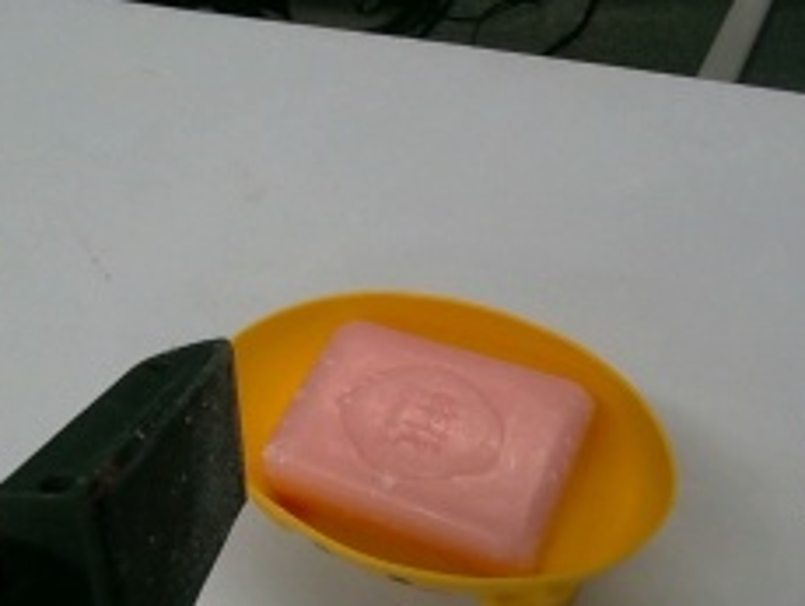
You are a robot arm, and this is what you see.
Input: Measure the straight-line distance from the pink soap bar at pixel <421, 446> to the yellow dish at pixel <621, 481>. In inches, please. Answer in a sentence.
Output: The distance from the pink soap bar at pixel <421, 446> to the yellow dish at pixel <621, 481> is 2.0 inches.
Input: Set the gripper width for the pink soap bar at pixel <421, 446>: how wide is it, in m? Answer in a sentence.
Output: The pink soap bar at pixel <421, 446> is roughly 0.051 metres across.
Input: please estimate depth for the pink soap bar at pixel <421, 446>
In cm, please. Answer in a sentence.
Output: Relative to the camera, the pink soap bar at pixel <421, 446> sits at a depth of 18.8 centimetres.
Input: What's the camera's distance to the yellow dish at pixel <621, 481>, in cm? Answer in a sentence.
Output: The z-distance from the camera to the yellow dish at pixel <621, 481> is 19.1 centimetres.
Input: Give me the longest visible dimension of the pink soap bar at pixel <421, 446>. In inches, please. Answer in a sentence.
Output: The longest visible dimension of the pink soap bar at pixel <421, 446> is 2.9 inches.
